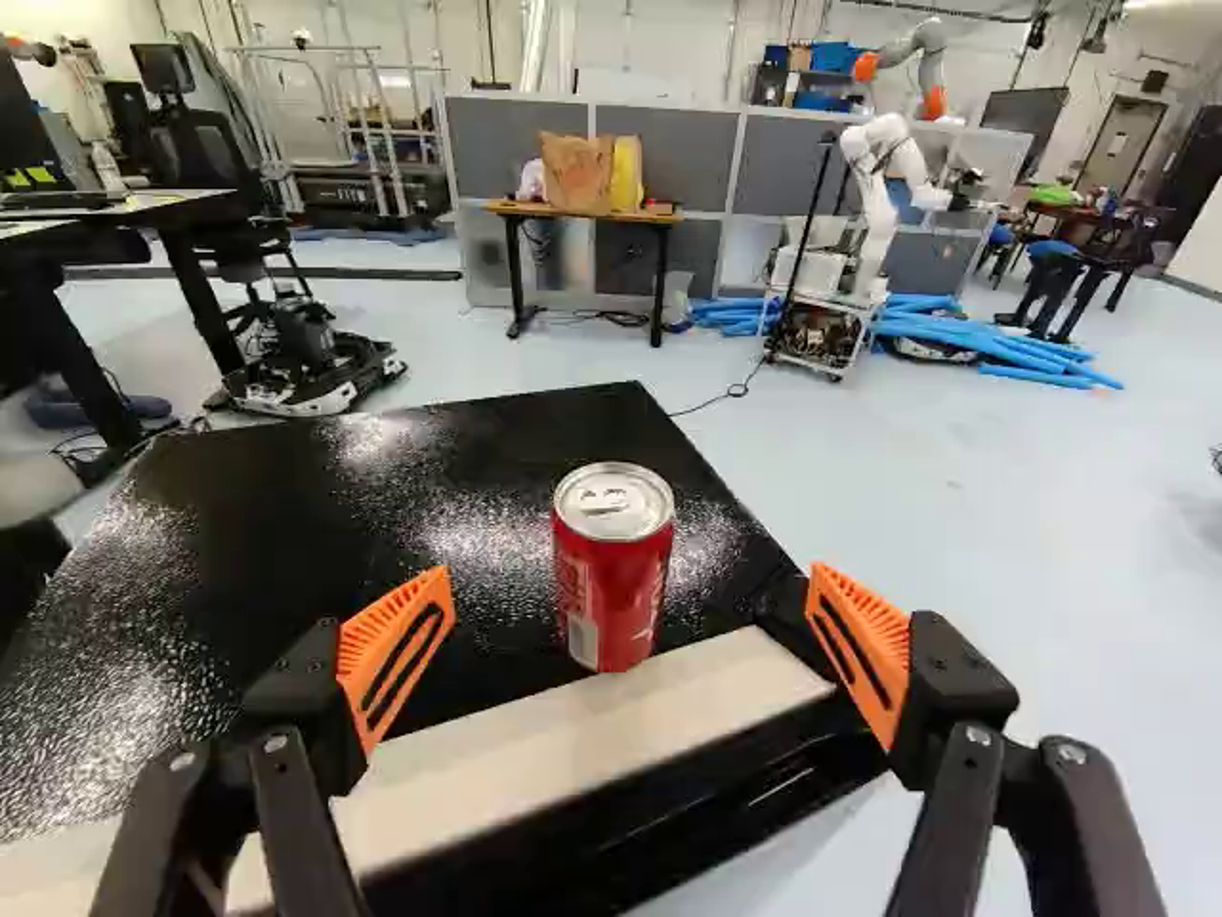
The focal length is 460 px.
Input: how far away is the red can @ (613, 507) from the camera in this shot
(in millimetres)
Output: 202 millimetres.
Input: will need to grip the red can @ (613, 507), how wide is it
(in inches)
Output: 2 inches.
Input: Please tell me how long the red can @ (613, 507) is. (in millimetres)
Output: 111 millimetres.
